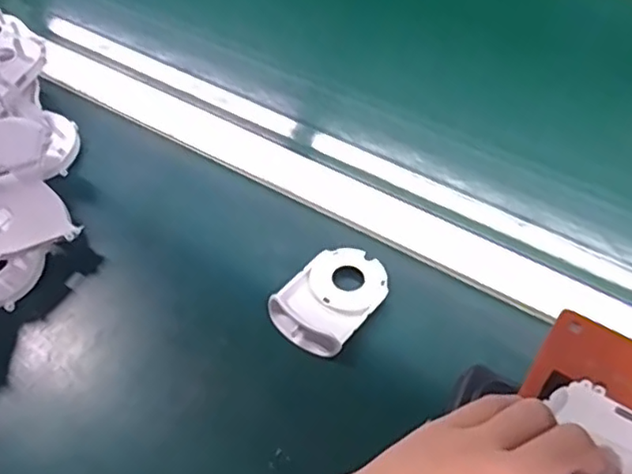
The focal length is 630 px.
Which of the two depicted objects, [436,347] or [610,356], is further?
[436,347]

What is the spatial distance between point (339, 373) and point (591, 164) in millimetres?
282

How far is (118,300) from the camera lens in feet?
1.480

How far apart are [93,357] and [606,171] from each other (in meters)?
0.417

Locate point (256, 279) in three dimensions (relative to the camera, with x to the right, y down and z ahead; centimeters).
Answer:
(-4.3, 3.0, 45.3)

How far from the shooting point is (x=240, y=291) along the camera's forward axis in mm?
450

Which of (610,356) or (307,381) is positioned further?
(307,381)

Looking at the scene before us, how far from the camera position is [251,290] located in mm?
449

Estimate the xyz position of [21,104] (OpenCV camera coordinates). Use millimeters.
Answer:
(-242, -109, 519)

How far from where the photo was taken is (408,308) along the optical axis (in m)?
0.431

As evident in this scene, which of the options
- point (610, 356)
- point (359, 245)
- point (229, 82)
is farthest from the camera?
point (229, 82)

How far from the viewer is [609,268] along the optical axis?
0.461m

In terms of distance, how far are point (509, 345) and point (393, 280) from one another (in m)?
0.088

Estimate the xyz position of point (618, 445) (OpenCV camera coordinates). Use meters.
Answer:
(0.145, 0.100, 0.302)

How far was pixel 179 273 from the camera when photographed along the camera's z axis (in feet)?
1.529

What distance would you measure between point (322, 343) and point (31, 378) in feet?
0.626

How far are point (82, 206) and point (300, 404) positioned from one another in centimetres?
24.5

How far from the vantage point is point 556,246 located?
0.471m

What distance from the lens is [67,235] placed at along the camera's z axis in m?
0.445

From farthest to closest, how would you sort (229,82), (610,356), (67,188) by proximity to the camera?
(229,82), (67,188), (610,356)

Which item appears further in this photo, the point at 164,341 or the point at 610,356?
the point at 164,341

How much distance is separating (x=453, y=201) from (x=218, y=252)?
0.603 feet

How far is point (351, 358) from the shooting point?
0.412 m
